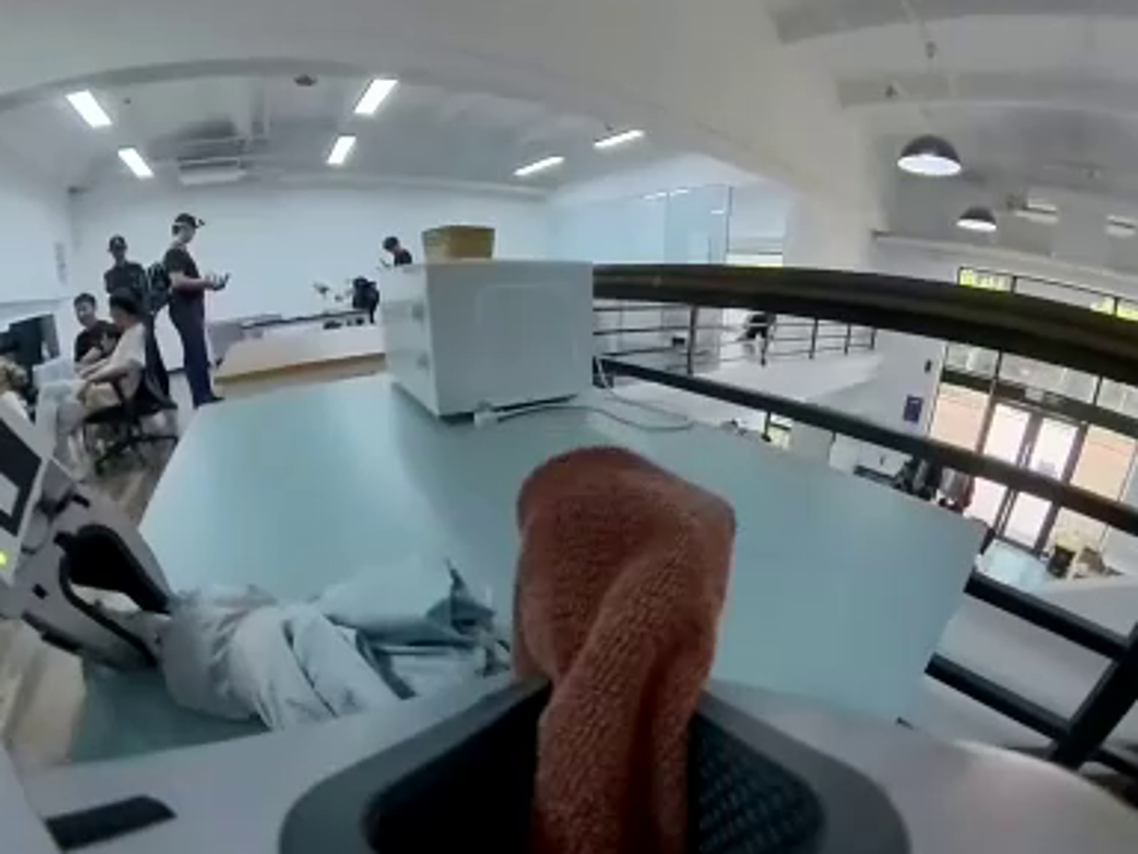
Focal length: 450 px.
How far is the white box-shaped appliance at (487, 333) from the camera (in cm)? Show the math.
Physical size ≈ 24.1 cm
Opposite edges: (483, 256), (492, 410)
Apparent size = √((492 - 483)² + (410 - 256)²) = 154 px
Distance from the camera = focal length · physical size / apparent size = 450 · 24.1 / 154 = 70.4 cm
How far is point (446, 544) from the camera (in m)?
0.389
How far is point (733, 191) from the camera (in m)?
4.757
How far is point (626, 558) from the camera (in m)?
0.102
